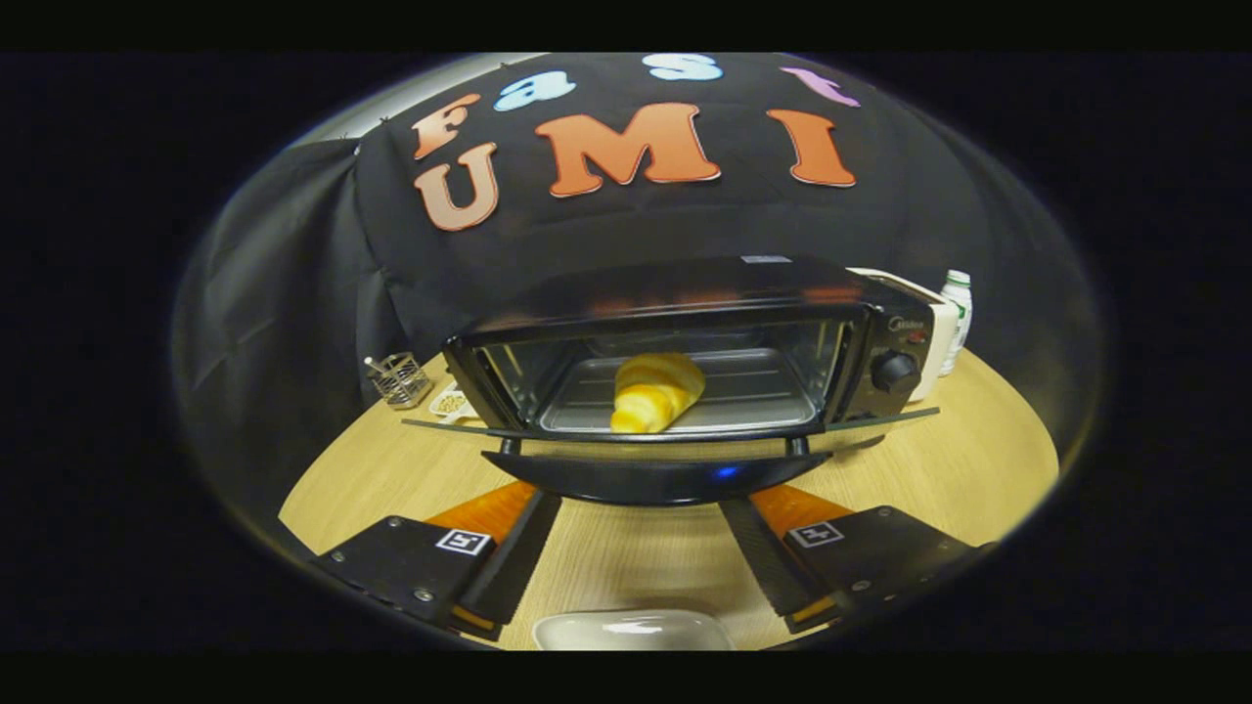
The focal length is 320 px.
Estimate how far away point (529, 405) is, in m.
0.313
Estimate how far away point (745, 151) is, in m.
0.519
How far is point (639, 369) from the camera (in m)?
0.298
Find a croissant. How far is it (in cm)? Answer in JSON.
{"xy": [658, 387], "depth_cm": 27.4}
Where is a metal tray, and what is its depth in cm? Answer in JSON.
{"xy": [754, 399], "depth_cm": 29.0}
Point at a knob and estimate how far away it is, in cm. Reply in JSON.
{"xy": [893, 370], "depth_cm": 17.1}
